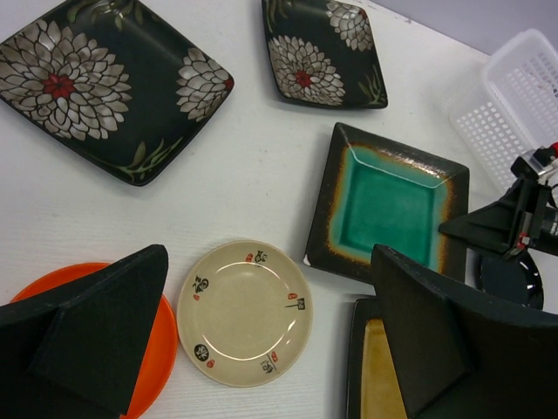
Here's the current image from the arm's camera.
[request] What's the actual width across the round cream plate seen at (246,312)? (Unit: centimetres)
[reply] 15.2
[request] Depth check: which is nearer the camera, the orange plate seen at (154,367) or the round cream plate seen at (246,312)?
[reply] orange plate
